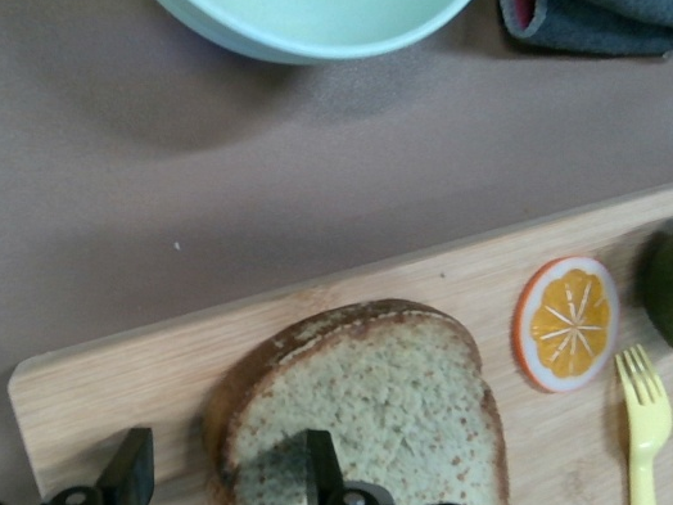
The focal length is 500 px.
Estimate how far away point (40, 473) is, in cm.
14.9
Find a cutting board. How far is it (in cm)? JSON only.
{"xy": [77, 398], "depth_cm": 15.0}
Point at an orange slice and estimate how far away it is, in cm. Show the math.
Position in the image: (565, 319)
Opposite edges: (565, 257), (565, 391)
Size in pixels = 391 - 257 = 134 px
Physical size ≈ 5.7 cm
Distance from the camera = focal length · physical size / size in pixels = 500 · 5.7 / 134 = 21.3 cm
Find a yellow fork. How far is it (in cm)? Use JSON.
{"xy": [649, 407], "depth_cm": 21.9}
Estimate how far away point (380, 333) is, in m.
0.160
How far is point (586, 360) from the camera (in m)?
0.211
